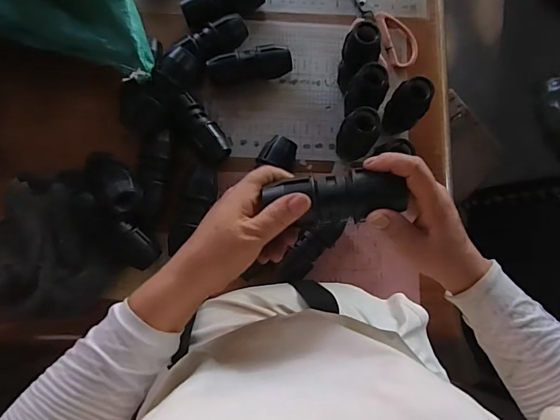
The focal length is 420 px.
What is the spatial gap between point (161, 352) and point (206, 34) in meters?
0.423

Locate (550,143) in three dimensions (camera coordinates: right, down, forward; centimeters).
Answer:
(95.1, -23.5, 140.7)

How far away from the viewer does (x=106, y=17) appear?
519 mm

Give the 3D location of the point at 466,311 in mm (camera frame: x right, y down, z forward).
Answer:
(163, 88, 352)

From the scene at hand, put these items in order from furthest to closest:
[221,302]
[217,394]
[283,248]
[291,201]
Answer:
[221,302], [283,248], [291,201], [217,394]

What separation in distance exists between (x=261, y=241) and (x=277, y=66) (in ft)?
1.104

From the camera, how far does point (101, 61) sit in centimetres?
52.9

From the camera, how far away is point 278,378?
309 mm

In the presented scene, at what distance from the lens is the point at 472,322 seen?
354mm

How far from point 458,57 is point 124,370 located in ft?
4.933

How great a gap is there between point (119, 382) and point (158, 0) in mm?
544

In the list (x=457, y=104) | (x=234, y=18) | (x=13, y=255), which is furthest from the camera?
(x=457, y=104)

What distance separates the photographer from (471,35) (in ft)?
4.753

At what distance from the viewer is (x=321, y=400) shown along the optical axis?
0.276 metres

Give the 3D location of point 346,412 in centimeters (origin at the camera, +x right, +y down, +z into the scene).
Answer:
(4.3, 12.9, 26.1)

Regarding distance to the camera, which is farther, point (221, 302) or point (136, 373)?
point (221, 302)

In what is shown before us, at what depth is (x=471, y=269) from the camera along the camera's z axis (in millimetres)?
335

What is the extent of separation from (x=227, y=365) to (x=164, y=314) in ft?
0.212

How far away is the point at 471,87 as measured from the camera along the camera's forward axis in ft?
4.665

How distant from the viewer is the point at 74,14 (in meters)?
0.522

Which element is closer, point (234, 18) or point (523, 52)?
point (234, 18)

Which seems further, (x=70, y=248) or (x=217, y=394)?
(x=70, y=248)

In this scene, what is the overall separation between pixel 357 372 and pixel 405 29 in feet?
1.683
